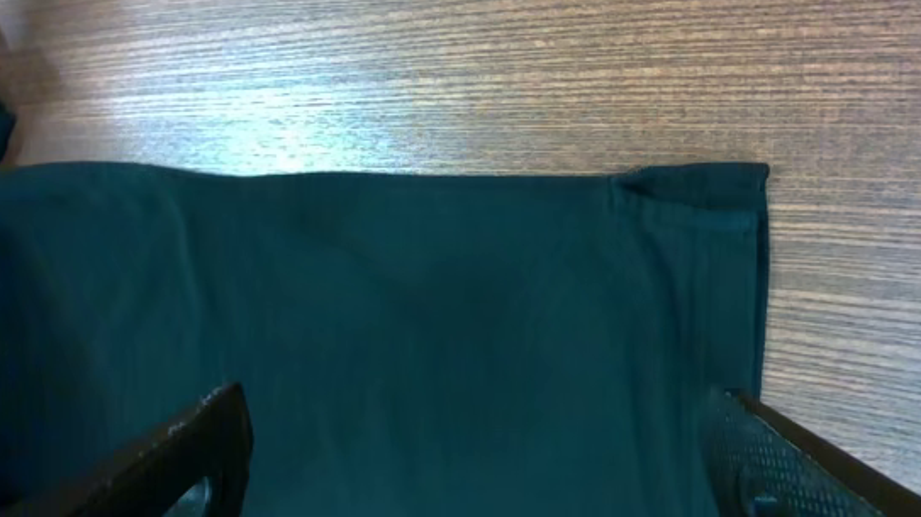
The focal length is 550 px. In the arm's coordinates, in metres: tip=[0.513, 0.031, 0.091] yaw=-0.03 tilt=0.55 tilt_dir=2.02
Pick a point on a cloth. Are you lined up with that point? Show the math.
Cloth: at (480, 331)
Going straight down, the gripper lands at: (566, 326)
Gap right in the image ~ -0.032 m
Gap up in the image ~ -0.004 m
Image right, in the arm's axes = (cos(yaw), sin(yaw)) = (cos(-0.03), sin(-0.03)) = (1.000, -0.030)
Image up, in the arm's axes = (-sin(yaw), cos(yaw)) = (0.030, 1.000)
Move = gap right * image right + gap up * image up = -0.032 * (1.000, -0.030) + (-0.004) * (0.030, 1.000) = (-0.032, -0.003) m
Goal = tip + move = (0.513, 0.031) + (-0.032, -0.003) = (0.481, 0.028) m
Distance to move = sqrt((-0.032)**2 + (-0.003)**2) = 0.032 m
Lined up (within 0.02 m)? 0.032 >= 0.02, so no
